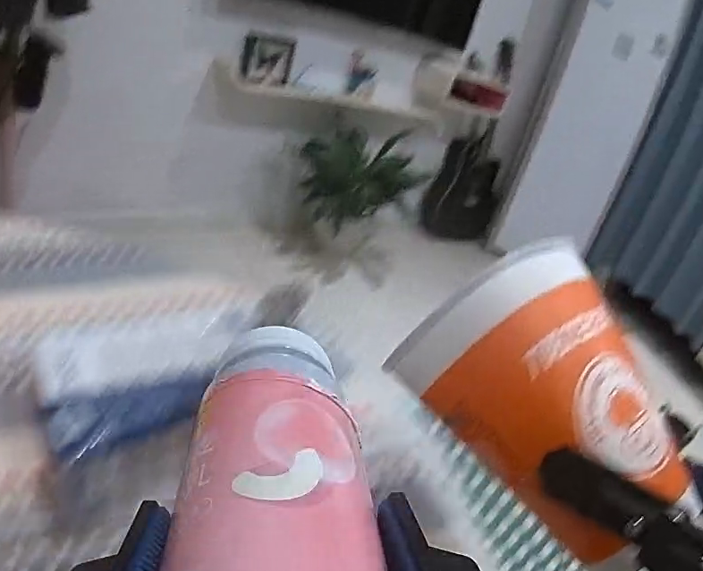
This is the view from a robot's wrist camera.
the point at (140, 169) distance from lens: 179 centimeters
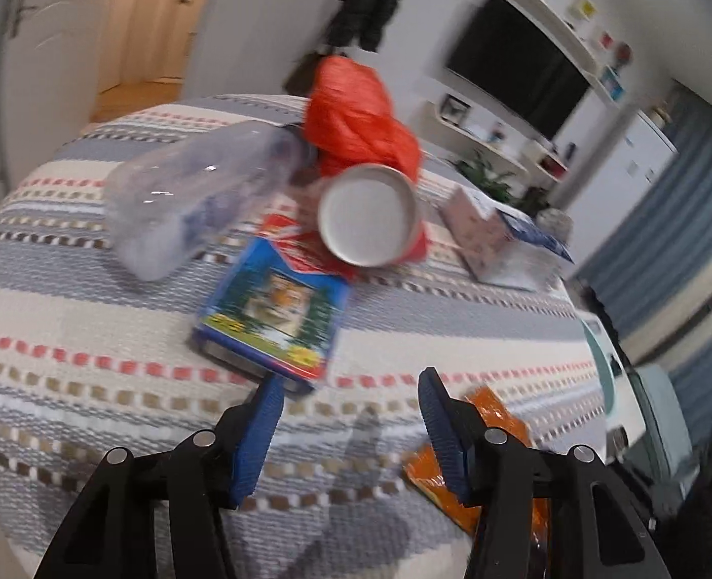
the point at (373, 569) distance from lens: 9 centimeters
